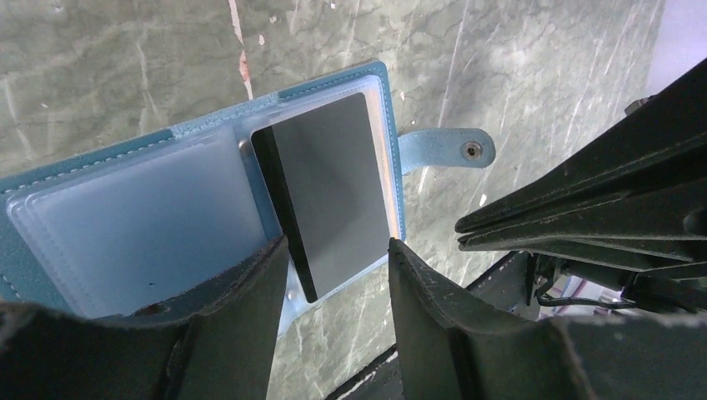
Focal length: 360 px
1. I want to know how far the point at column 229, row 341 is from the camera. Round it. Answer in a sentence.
Seen from the camera, the point at column 229, row 341 lies at a depth of 8 cm.
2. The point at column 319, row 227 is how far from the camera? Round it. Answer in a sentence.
The distance between the lens and the point at column 319, row 227 is 16 cm.
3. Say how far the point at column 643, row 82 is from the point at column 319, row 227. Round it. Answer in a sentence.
A straight line from the point at column 643, row 82 to the point at column 319, row 227 would be 56 cm long.
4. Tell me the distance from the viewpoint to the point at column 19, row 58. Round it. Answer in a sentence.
The point at column 19, row 58 has a depth from the camera of 9 cm.
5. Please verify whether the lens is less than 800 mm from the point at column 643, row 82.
Yes
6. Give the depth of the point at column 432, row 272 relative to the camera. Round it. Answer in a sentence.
The range from the camera to the point at column 432, row 272 is 10 cm.
